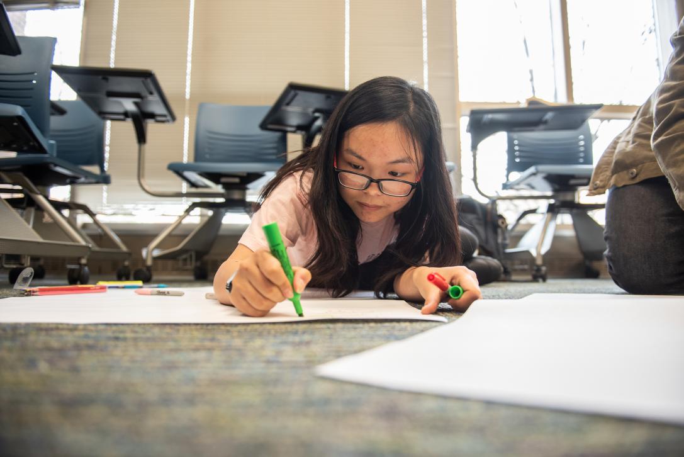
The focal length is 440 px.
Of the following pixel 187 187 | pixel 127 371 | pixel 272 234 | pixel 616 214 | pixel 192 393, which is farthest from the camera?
pixel 187 187

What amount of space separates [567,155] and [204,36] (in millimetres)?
2300

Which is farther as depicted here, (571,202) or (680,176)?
(571,202)

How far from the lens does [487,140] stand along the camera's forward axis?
2656mm

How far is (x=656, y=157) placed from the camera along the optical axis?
896 mm

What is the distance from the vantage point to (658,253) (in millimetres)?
1015

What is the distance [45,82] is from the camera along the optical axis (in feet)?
5.38

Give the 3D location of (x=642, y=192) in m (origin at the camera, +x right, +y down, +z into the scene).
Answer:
(0.71, -0.08, 1.03)

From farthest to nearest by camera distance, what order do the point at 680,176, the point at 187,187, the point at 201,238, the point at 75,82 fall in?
1. the point at 187,187
2. the point at 201,238
3. the point at 75,82
4. the point at 680,176

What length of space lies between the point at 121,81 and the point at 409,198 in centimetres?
138

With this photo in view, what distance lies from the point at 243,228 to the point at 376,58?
4.60 ft

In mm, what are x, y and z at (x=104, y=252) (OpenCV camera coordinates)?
(-1048, 104, 1931)

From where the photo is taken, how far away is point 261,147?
7.47 ft

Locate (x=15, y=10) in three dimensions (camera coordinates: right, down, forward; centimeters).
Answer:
(-201, -134, 269)

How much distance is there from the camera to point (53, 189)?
2592mm

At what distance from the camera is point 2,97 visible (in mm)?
1642

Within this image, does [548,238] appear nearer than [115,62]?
Yes

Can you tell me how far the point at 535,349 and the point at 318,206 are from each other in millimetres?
503

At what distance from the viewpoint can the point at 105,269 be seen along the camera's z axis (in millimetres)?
2688

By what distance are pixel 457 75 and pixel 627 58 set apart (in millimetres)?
1179

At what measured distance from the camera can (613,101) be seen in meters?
2.89

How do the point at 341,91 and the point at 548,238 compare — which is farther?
the point at 548,238

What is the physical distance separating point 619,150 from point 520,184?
106 cm
